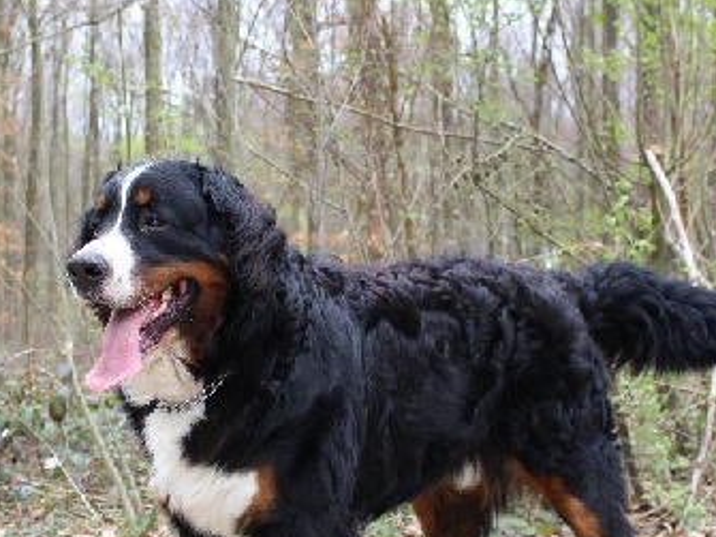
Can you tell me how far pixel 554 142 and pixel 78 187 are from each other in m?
22.7

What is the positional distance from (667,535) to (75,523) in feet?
12.6

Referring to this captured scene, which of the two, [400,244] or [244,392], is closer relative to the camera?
[244,392]

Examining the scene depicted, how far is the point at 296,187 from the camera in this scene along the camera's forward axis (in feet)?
35.2

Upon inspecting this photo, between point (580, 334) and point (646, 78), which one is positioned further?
point (646, 78)

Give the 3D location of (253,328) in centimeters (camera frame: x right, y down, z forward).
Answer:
(-33, 19, 431)

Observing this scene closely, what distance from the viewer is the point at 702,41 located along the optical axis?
9711 millimetres

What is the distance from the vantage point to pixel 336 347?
15.1ft

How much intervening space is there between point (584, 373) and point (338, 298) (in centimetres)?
119

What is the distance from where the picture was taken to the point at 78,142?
102 ft

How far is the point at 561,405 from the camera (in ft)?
17.7

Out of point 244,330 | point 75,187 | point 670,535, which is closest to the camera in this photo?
point 244,330

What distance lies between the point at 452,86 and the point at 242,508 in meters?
7.07

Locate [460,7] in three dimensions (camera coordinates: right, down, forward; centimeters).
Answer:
(78, -199, 1073)

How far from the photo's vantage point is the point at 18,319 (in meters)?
22.9

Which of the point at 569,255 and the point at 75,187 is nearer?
the point at 569,255

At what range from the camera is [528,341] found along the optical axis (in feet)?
17.7

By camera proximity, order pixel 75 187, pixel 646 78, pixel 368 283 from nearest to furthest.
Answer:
pixel 368 283 → pixel 646 78 → pixel 75 187

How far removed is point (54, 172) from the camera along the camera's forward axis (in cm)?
2832

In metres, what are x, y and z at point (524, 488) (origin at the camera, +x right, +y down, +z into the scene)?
(0.66, 0.88, 5.53)

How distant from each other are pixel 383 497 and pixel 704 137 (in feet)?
18.1

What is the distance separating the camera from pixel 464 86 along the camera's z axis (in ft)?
36.0

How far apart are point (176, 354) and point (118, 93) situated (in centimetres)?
621
